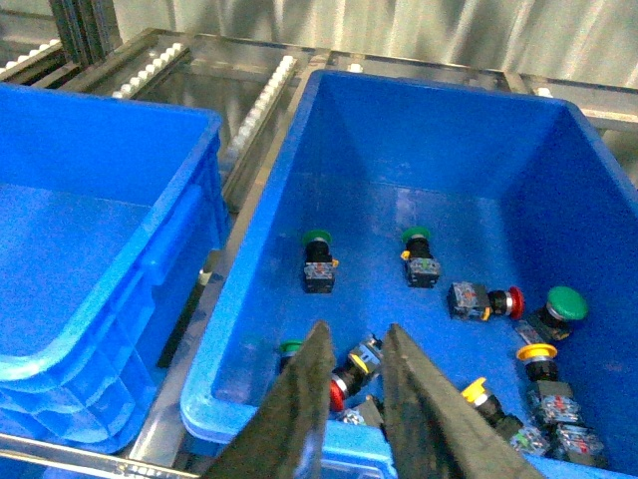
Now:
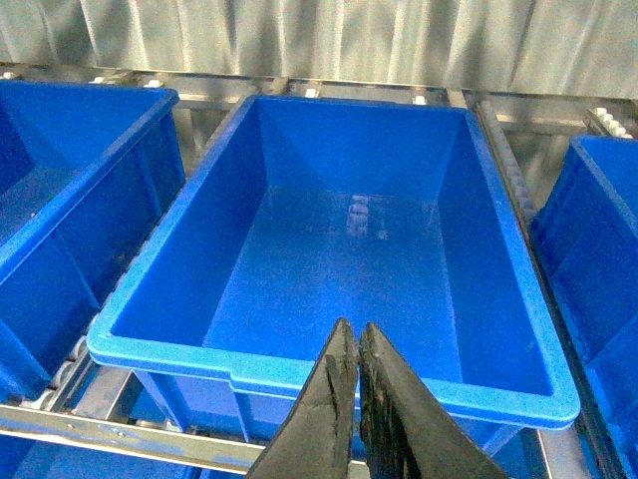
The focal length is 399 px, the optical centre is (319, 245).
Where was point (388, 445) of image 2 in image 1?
on the gripper
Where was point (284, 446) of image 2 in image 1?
on the gripper
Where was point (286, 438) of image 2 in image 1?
on the gripper
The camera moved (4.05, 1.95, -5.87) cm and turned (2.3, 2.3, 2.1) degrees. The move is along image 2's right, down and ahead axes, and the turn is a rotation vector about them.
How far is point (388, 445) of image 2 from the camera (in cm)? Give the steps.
In image 1: it moves with the camera, so can't triangulate
Estimated depth ~ 7.1 cm
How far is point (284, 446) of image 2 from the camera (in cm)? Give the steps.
In image 1: it moves with the camera, so can't triangulate
Estimated depth ~ 6.1 cm
